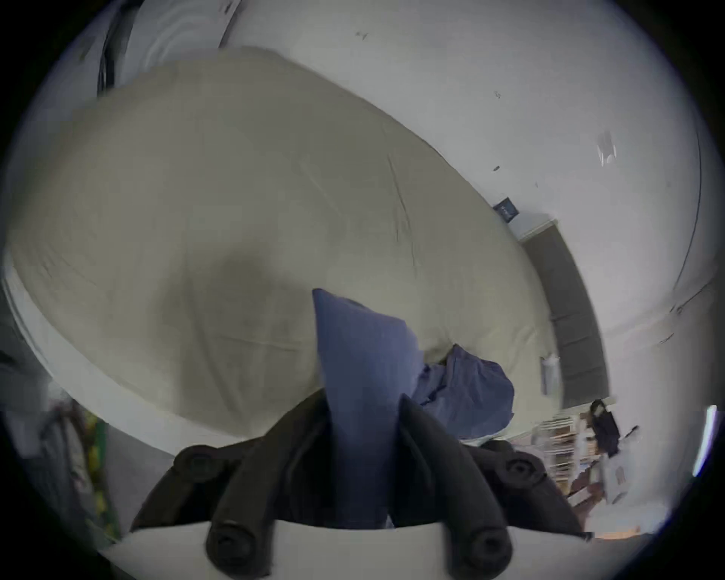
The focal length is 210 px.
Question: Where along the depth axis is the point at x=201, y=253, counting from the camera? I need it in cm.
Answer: around 19.0 cm

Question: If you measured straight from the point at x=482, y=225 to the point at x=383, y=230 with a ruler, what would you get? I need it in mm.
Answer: around 609 mm

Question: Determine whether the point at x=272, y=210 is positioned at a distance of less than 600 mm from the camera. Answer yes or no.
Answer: yes

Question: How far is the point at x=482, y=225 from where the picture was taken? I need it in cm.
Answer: around 75.2 cm

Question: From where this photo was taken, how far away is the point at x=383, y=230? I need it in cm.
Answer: around 36.5 cm

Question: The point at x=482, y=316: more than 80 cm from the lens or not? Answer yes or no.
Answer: no

